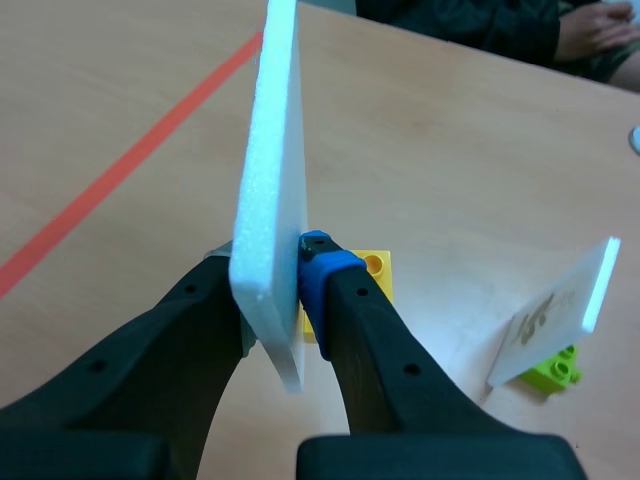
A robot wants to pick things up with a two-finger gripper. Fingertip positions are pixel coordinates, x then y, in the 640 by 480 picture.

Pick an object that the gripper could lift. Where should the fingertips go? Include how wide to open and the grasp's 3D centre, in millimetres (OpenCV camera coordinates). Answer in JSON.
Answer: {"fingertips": [[560, 375], [572, 246]], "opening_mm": 85, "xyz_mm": [131, 36, 211]}

